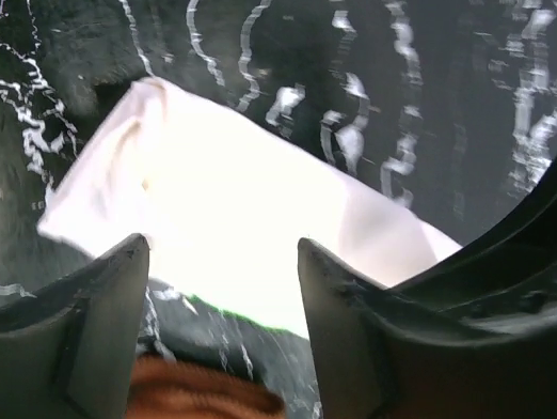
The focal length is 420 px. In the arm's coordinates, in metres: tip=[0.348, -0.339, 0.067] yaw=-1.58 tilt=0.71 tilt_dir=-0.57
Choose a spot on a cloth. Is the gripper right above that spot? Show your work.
Cloth: at (223, 198)
Going straight down, the gripper lands at: (179, 203)
Error right in the image ≈ 0.022 m
Error up in the image ≈ 0.001 m
Image right, in the arm's axes = (cos(yaw), sin(yaw)) = (cos(-1.58), sin(-1.58)) = (-0.009, -1.000)
Image up, in the arm's axes = (-sin(yaw), cos(yaw)) = (1.000, -0.009)
Move = error right × image right + error up × image up = 0.022 × (-0.009, -1.000) + 0.001 × (1.000, -0.009) = (0.001, -0.022) m
Target = tip + move = (0.348, -0.339) + (0.001, -0.022) = (0.349, -0.361) m
Length of the move = √(0.001² + (-0.022)²) = 0.022 m
Lined up (within 0.02 m)? 0.022 ≥ 0.02, so no
